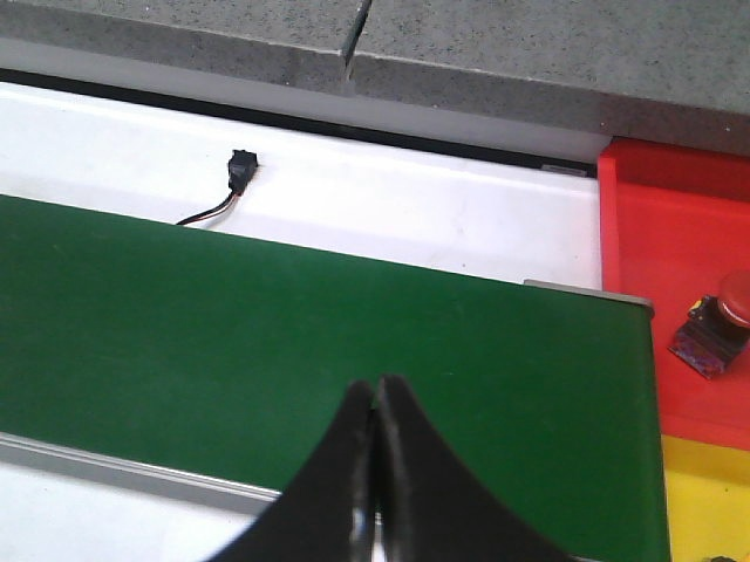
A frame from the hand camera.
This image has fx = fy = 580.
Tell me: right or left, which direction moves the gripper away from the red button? left
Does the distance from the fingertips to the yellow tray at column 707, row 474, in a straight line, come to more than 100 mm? yes
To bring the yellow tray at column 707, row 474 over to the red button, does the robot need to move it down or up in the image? up
